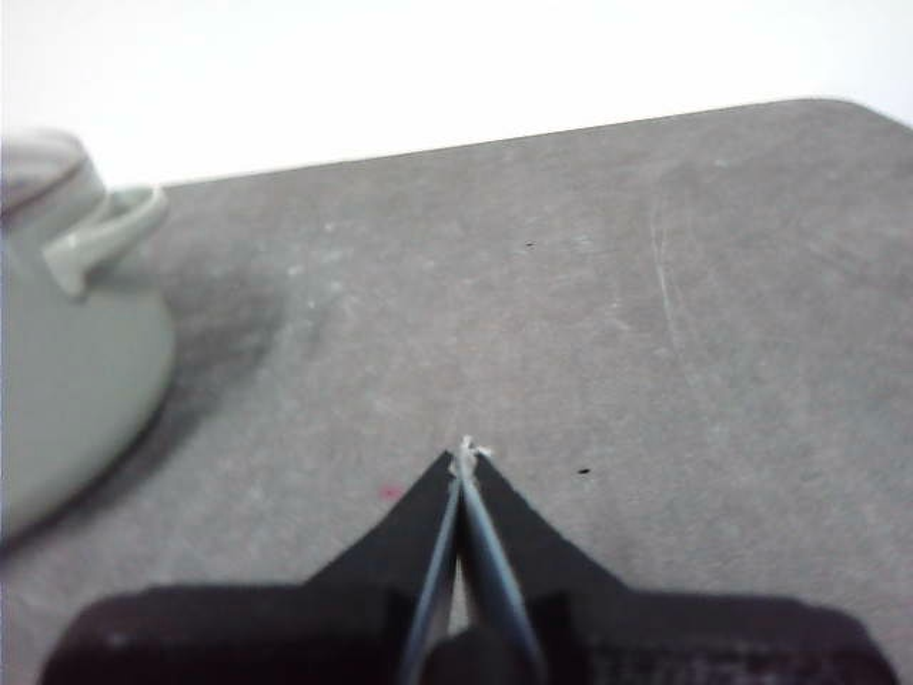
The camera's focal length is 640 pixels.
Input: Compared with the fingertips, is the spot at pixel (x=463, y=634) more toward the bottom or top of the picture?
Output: bottom
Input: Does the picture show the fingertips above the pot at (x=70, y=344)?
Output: no
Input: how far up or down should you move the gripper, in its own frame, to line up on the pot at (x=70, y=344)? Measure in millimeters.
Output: down 33 mm
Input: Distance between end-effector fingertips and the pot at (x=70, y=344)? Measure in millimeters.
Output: 242 mm
